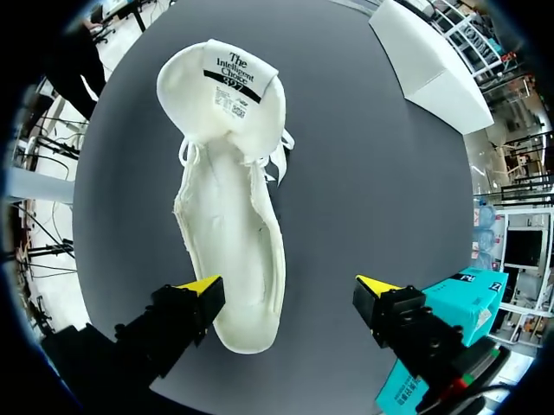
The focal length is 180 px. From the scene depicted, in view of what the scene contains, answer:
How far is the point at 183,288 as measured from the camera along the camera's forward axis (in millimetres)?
75

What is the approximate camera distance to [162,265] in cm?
19.3

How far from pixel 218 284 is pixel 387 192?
0.26 m

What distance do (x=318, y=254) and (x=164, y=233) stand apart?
20.7cm

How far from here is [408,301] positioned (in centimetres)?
6.3

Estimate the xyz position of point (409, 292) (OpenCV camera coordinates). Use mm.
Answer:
(59, 39, 69)

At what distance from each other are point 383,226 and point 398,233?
0.04m

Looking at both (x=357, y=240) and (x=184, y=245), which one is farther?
(x=357, y=240)

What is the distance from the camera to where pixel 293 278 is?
226 millimetres

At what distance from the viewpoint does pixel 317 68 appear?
244mm

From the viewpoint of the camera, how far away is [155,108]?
19.2 cm

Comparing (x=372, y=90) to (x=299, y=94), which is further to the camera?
(x=372, y=90)

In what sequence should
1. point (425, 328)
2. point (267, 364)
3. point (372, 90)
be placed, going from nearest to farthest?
point (425, 328) < point (267, 364) < point (372, 90)

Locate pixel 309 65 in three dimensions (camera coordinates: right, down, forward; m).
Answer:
(0.034, -0.261, 0.241)

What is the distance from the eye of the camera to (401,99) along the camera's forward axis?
278 mm

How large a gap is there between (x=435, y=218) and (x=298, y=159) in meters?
0.30

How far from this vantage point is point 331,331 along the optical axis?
0.23 m
